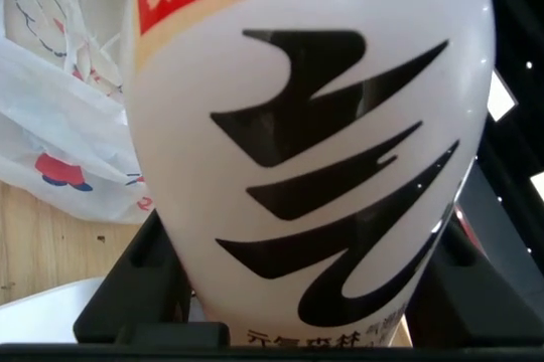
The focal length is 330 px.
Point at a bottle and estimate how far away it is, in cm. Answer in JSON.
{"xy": [306, 101], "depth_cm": 5.0}
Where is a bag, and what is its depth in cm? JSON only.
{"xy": [38, 127], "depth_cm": 15.6}
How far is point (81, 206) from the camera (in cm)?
18.3
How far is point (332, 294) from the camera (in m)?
0.07
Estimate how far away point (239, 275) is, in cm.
6.8
